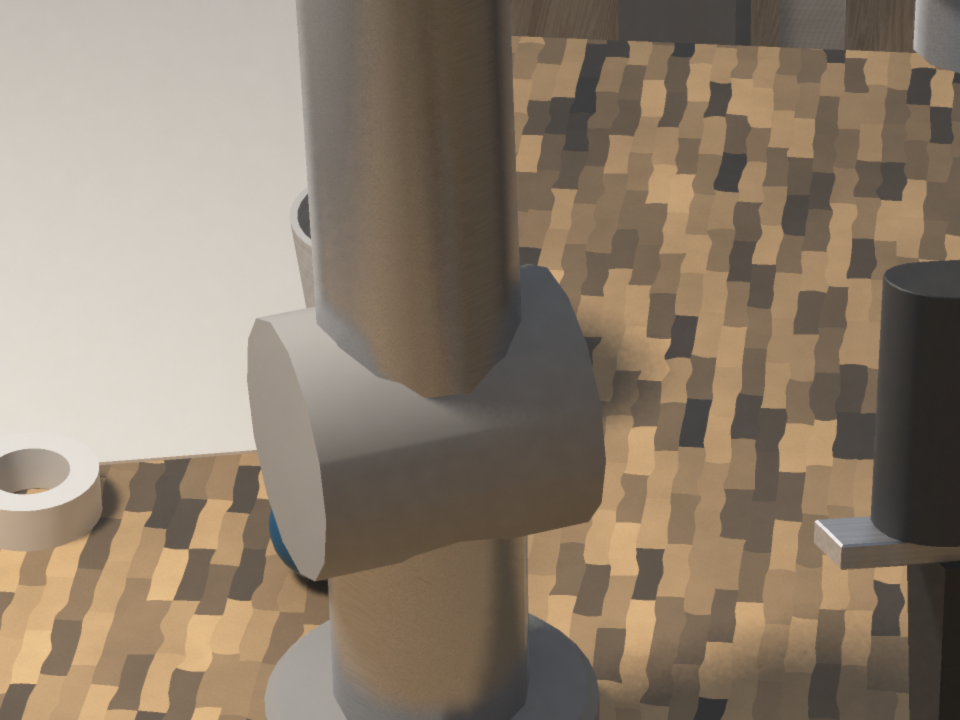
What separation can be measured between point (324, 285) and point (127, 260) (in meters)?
0.432

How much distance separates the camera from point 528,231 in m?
1.776

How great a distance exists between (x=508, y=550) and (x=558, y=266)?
377mm

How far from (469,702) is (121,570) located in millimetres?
211

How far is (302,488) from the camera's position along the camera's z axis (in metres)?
1.359

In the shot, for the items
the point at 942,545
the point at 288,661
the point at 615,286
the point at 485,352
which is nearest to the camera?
the point at 942,545

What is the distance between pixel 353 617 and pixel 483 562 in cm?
5.2

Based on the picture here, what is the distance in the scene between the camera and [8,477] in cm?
160.9

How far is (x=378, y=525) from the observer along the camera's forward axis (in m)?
1.345

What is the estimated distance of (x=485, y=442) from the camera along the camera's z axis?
1345 mm

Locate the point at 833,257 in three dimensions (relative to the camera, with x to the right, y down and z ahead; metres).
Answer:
(0.152, -0.044, 1.754)

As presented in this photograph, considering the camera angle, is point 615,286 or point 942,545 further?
point 615,286

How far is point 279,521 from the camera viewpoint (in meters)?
1.402

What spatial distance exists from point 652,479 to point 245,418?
6.68 inches

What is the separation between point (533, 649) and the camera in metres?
1.463

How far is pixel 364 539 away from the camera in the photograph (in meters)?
1.348

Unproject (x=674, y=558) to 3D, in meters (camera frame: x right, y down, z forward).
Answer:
(0.075, 0.076, 1.569)

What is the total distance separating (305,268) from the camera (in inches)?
62.57

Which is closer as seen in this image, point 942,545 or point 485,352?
point 942,545

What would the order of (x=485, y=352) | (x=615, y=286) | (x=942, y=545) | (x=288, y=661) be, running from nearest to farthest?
(x=942, y=545) → (x=485, y=352) → (x=288, y=661) → (x=615, y=286)

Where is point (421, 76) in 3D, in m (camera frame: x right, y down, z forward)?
(-0.018, -0.089, 1.284)

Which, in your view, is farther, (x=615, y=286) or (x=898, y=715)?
(x=615, y=286)

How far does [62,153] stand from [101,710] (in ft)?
1.350
